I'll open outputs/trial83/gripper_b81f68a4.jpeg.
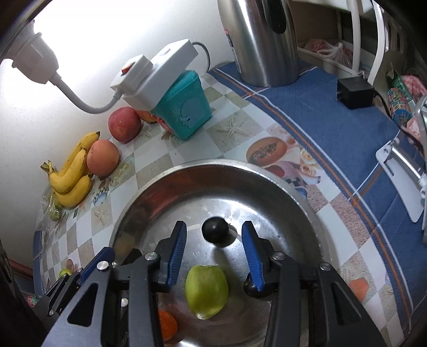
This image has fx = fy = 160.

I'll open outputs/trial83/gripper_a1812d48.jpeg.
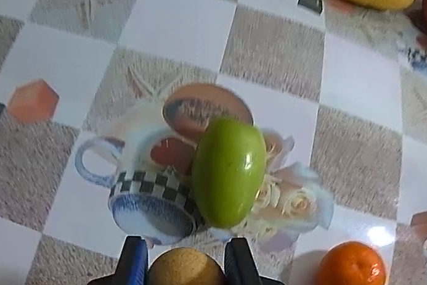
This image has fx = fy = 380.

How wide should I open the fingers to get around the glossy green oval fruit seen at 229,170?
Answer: 3.5 cm
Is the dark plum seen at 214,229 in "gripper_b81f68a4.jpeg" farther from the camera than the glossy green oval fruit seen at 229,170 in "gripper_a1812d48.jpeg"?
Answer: nope
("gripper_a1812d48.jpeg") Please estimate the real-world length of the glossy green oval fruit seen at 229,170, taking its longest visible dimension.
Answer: 5.4 cm
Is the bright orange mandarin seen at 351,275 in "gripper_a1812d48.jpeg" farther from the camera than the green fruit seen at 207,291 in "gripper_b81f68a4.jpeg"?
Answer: yep
